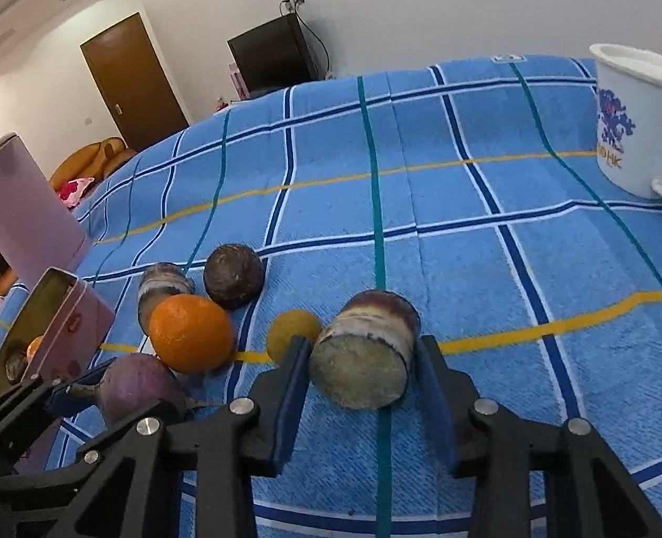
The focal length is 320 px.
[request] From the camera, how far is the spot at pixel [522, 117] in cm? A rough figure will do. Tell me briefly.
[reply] I'd say 22 cm.
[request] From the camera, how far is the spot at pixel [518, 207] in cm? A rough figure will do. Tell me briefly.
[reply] I'd say 17 cm.
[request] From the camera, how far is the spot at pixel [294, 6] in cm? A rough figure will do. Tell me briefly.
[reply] I'd say 131 cm.
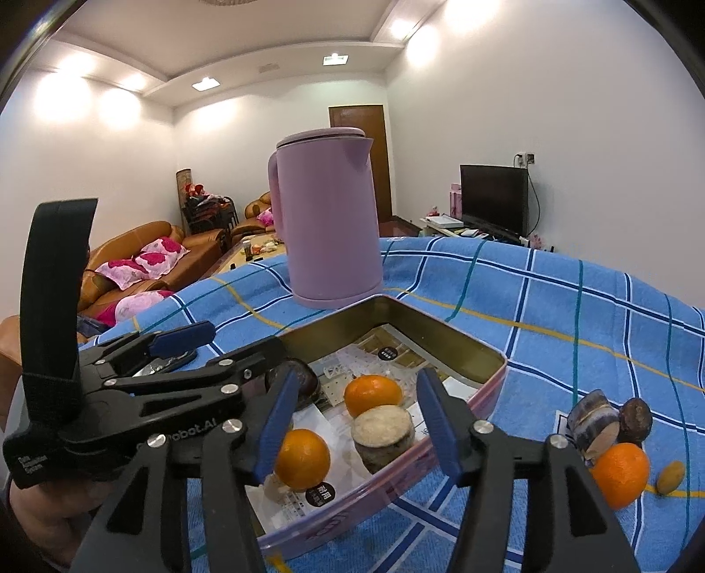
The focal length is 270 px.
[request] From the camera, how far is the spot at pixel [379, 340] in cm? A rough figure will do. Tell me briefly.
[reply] I'd say 27 cm.
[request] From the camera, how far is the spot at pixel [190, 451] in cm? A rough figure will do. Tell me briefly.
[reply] I'd say 6 cm.
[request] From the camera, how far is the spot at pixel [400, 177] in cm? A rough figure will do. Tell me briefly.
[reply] I'd say 376 cm.
